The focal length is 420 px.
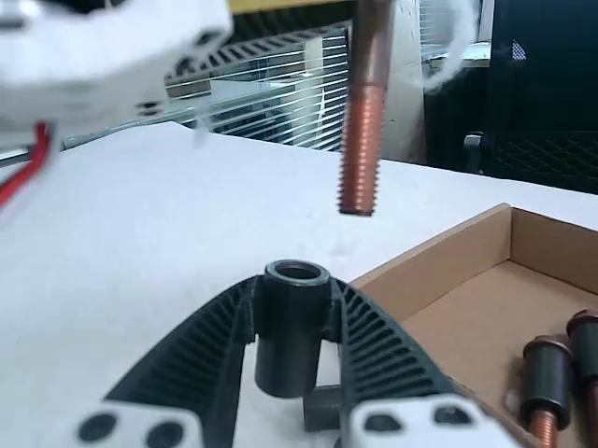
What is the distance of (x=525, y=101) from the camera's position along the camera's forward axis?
0.693 meters

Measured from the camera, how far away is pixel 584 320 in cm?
21.1

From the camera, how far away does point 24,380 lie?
235mm

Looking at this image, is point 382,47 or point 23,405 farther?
point 23,405

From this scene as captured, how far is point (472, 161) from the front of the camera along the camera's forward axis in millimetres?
775

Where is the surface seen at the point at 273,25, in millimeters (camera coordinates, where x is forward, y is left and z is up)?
(91, 7, 43)

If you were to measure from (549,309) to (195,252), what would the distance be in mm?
264

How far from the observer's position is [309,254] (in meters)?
0.349

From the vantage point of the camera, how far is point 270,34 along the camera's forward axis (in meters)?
0.091

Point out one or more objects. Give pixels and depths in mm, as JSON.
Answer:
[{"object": "dark sleeve", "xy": [291, 337], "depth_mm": 120}]

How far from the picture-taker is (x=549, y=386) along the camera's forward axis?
17.8cm

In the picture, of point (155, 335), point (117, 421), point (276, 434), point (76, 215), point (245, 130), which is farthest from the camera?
point (245, 130)

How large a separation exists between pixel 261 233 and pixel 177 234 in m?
0.077

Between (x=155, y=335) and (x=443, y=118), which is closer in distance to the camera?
(x=155, y=335)

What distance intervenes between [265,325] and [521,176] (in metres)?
0.740

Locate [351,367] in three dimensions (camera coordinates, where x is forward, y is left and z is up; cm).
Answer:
(9.0, -0.9, -3.1)

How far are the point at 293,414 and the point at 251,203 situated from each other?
26.6cm

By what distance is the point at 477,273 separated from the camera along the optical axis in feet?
0.919
